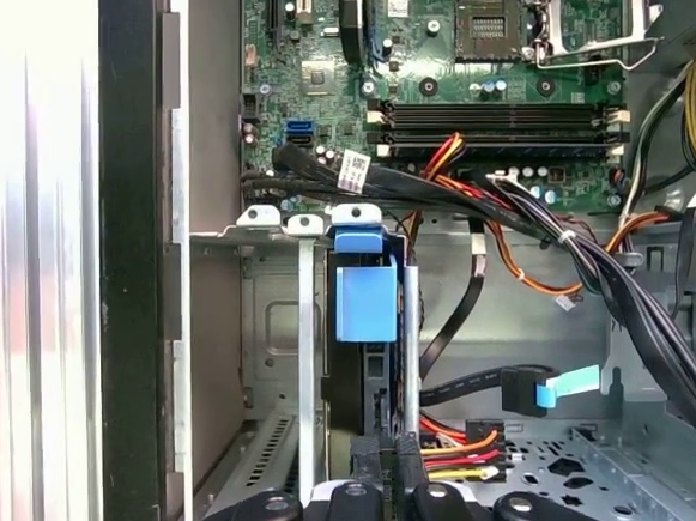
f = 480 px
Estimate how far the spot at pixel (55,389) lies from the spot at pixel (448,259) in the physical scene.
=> Estimated: 28.7 centimetres.
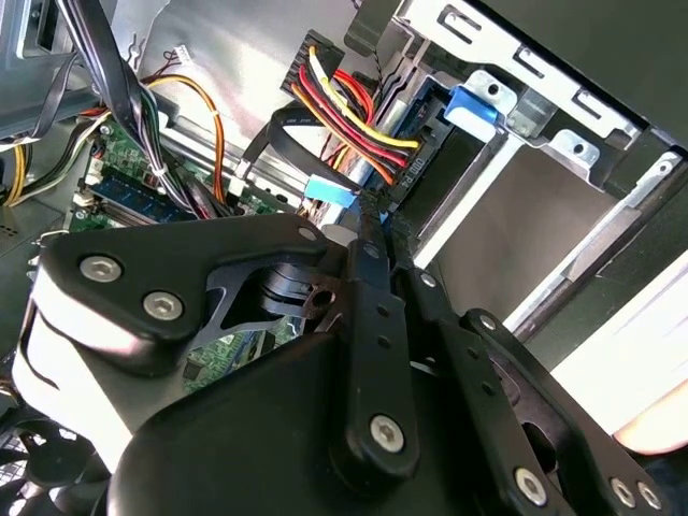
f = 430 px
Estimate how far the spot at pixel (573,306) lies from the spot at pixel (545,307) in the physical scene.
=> Estimated: 0.9 centimetres.
